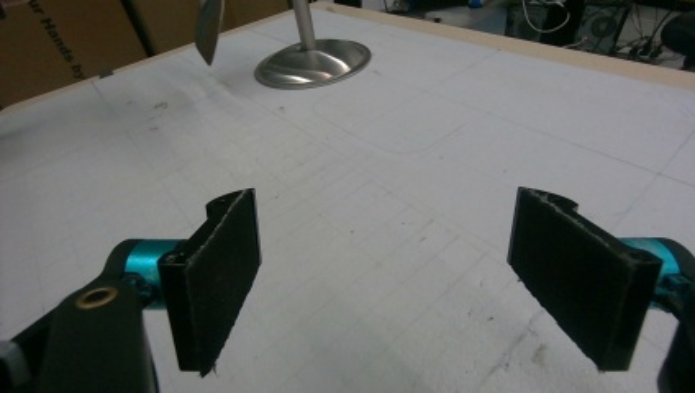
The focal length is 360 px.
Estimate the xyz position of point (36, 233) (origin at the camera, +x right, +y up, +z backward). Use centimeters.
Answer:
(-23.6, -2.7, -27.0)

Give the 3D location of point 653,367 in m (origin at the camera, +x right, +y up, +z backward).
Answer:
(0.126, -0.070, -0.145)

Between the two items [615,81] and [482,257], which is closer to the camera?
[482,257]

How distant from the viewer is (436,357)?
0.161 meters

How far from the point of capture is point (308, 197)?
0.846 feet

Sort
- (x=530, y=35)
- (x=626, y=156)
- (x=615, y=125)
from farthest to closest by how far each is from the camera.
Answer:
(x=530, y=35), (x=615, y=125), (x=626, y=156)

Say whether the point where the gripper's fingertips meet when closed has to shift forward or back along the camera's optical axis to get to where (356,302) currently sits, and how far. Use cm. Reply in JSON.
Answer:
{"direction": "forward", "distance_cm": 7.6}

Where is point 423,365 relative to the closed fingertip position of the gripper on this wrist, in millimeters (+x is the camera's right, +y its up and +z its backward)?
(26, -67, -46)

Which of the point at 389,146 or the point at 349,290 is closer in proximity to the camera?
the point at 349,290

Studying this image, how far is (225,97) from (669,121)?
1.358ft

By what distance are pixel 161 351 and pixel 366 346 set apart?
0.347 ft

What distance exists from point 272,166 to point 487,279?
0.609 feet

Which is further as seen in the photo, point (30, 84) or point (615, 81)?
point (30, 84)

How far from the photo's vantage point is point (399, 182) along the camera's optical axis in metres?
0.256

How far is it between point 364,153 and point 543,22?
1.449m

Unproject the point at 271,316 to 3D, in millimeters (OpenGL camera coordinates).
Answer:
(-40, -63, -188)

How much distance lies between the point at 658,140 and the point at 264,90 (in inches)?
14.31

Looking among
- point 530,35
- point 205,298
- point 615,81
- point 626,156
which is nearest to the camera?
point 205,298

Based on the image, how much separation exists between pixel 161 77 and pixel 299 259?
0.411m

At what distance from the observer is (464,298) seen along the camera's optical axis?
18.0cm

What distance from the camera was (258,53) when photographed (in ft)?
1.677

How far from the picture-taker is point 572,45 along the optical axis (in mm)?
1433

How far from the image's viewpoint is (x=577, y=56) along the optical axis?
0.378 m

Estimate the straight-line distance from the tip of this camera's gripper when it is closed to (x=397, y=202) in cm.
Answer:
13.2

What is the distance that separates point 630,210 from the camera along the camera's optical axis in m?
0.208

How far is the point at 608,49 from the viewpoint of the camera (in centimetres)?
139.4

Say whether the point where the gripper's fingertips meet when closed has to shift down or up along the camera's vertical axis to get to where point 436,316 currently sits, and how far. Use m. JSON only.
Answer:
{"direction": "down", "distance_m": 0.051}
